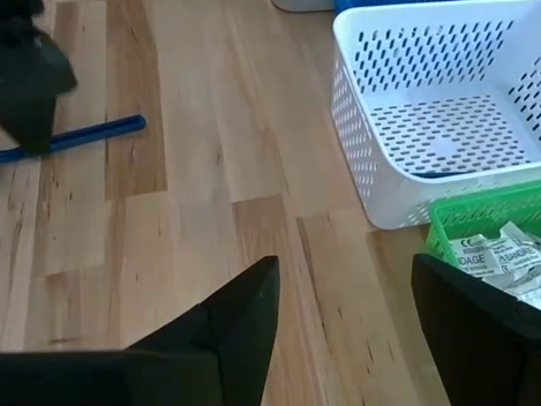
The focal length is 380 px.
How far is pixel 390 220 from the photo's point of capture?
0.823 ft

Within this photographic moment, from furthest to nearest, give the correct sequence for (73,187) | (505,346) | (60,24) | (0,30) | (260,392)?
(60,24) > (73,187) > (0,30) > (260,392) > (505,346)

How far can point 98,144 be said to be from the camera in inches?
12.12

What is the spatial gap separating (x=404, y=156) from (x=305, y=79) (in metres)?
0.118

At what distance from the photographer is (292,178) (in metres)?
0.294

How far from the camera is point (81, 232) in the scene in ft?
0.896

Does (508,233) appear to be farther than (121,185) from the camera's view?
No

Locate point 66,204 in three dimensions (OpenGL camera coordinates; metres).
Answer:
(-0.144, -0.001, -0.283)

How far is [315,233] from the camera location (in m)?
0.271

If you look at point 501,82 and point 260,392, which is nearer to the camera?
point 260,392

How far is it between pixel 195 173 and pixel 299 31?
0.191m

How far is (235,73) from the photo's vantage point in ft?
1.138

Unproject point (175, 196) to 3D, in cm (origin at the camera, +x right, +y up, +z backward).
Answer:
(-6.9, 0.5, -28.6)

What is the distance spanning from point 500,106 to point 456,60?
6.5cm

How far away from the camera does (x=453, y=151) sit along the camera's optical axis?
0.990 ft

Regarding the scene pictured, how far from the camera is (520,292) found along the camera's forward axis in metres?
0.216

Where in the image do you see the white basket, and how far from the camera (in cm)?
[494, 106], 32.7 cm

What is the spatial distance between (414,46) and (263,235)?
0.639ft
